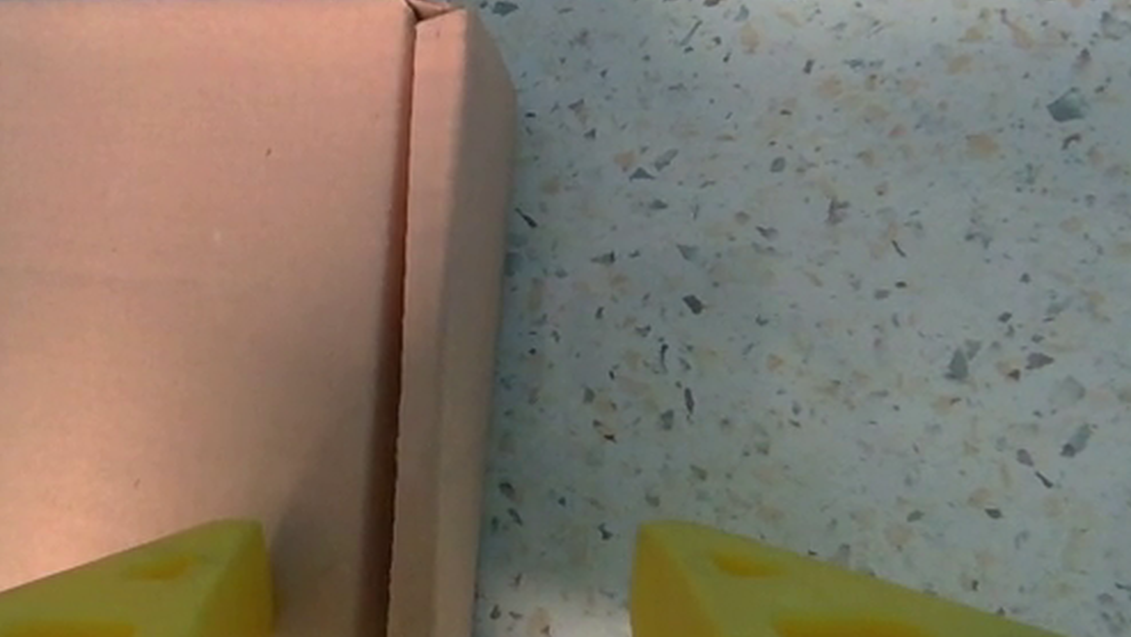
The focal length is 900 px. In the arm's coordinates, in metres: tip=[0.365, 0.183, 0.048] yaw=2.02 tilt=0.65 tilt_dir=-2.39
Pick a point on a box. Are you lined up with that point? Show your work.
Box: at (72, 280)
Spot straight below the gripper: (447, 564)
Gap right in the image ≈ -0.044 m
Gap up in the image ≈ 0.031 m
Image right, in the arm's axes = (cos(yaw), sin(yaw)) = (cos(2.02), sin(2.02)) = (-0.434, 0.901)
Image up, in the arm's axes = (-sin(yaw), cos(yaw)) = (-0.901, -0.434)
Move = gap right · image right + gap up · image up = -0.044 · (-0.434, 0.901) + 0.031 · (-0.901, -0.434) = (-0.009, -0.053) m
Goal = tip + move = (0.365, 0.183) + (-0.009, -0.053) = (0.356, 0.130) m
Length of the move = √((-0.009)² + (-0.053)²) = 0.054 m
Lined up (within 0.02 m)? 0.054 ≥ 0.02, so no
